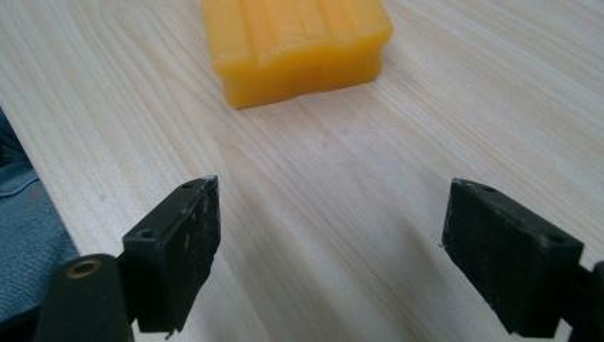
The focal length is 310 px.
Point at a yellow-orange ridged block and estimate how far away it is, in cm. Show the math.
Location: (294, 47)
Opposite edges: (211, 54), (379, 54)
Apparent size = 379 - 211 = 168 px
Actual size ~ 6.8 cm
Depth = focal length * actual size / apparent size = 310 * 6.8 / 168 = 12.5 cm
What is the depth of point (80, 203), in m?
0.129
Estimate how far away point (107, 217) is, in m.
0.126
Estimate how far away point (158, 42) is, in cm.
16.1
